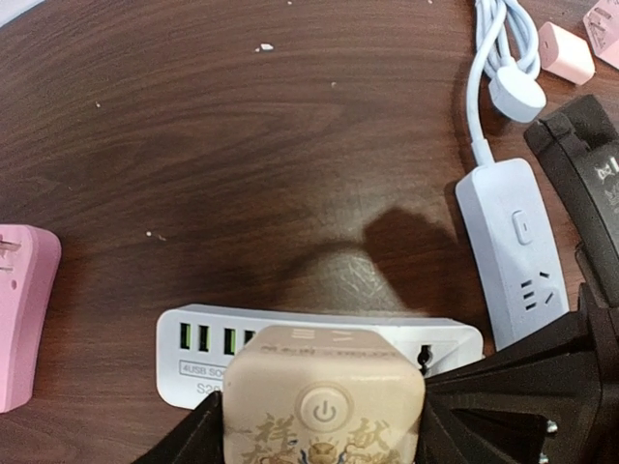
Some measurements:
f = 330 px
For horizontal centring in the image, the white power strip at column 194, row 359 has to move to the right.
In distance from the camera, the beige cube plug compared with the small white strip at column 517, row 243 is closer.
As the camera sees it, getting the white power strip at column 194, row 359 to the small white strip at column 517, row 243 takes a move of 16.3 cm to the right, 5.4 cm up and 1.4 cm forward.
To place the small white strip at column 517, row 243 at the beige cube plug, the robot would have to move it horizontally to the left in the image.
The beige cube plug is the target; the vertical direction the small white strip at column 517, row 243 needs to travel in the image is down.
